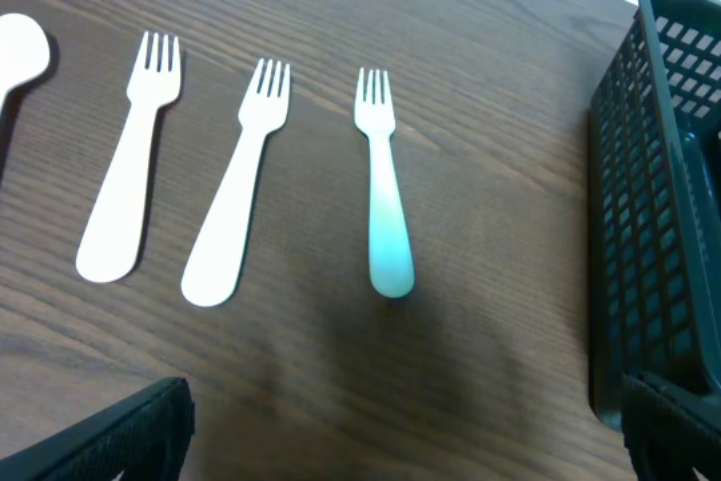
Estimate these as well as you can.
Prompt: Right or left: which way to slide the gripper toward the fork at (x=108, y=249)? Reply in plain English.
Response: Looks like left.

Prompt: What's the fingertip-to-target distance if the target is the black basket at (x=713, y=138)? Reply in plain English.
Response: About 0.361 m straight-line.

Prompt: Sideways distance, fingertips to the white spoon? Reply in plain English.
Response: 0.218 m to the left, more or less.

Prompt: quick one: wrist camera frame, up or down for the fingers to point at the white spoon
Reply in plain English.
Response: Up.

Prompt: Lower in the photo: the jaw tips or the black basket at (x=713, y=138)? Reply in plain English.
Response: In the photo, the jaw tips appear lower than the black basket at (x=713, y=138).

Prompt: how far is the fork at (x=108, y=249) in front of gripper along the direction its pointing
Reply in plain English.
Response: About 0.099 m.

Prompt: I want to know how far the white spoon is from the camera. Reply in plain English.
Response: Depth: 0.235 m.

